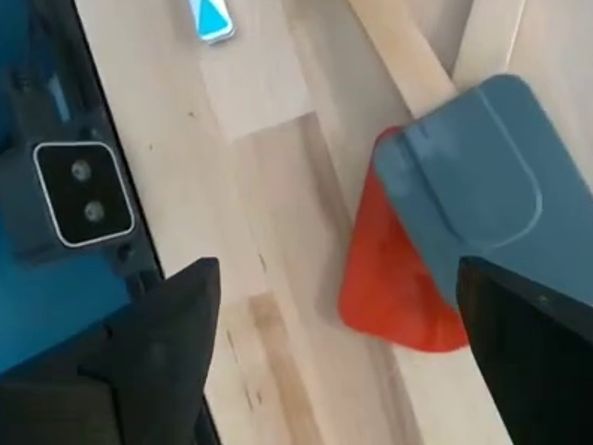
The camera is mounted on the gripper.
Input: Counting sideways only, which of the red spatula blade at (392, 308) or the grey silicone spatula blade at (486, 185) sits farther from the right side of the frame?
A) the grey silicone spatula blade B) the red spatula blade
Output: B
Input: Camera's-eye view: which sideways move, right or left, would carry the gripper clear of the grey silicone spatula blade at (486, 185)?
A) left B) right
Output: A
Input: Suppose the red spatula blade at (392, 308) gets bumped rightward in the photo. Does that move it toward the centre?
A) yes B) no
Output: B
